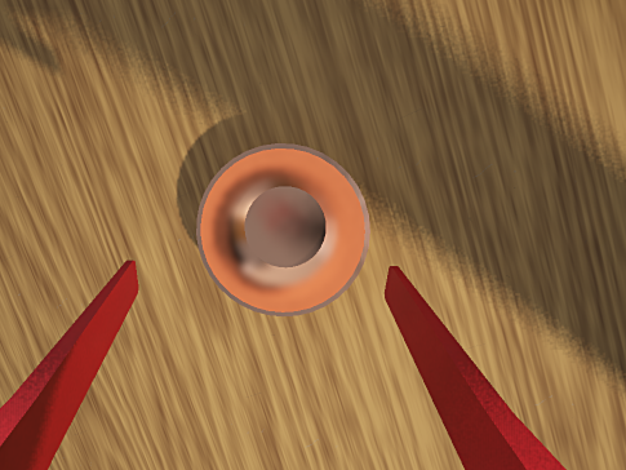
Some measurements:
Q1. what is distance of pixel <424, 47> to the camera
A1. 26.0 cm.

Q2. what is distance of the bowl seen at <283, 230> to the camera
A2. 27.4 cm.

Q3. what is distance of pixel <453, 249> to the camera
A3. 27.7 cm.

Q4. what is distance of pixel <159, 207> to the camera
A4. 27.8 cm.

